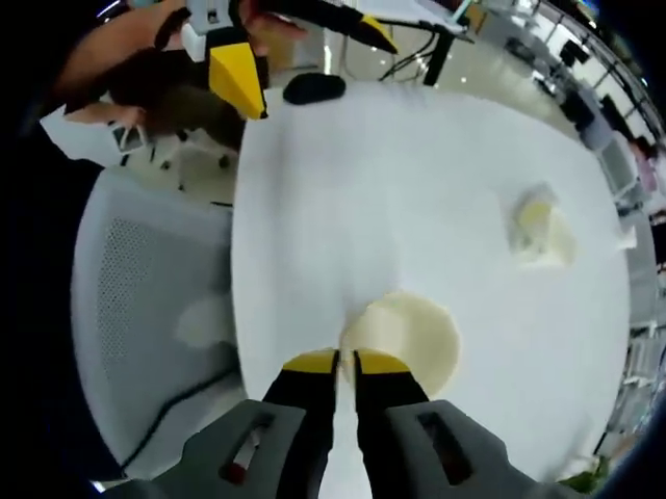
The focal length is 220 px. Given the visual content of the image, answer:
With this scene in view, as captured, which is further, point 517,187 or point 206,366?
point 517,187

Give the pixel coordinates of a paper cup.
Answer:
[411,333]

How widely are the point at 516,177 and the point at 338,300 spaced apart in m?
0.351

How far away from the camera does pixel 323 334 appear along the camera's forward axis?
21.5 centimetres

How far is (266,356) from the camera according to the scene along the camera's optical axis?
8.16 inches

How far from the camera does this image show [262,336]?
0.212 metres

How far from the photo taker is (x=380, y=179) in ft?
0.838

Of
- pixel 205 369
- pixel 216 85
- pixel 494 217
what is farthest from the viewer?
pixel 494 217

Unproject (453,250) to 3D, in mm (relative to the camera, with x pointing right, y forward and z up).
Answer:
(130, 239, 3)

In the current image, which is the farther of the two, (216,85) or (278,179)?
(278,179)

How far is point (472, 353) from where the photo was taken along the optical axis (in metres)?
0.212

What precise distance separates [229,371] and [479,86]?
264.6 cm

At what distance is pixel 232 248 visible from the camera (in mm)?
232

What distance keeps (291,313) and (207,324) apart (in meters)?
0.107

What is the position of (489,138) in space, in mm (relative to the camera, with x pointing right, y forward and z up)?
(257, 287, 202)

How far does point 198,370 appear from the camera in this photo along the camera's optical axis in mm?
182

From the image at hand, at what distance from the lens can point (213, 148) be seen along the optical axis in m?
1.125

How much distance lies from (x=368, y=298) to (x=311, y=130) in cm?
23.4
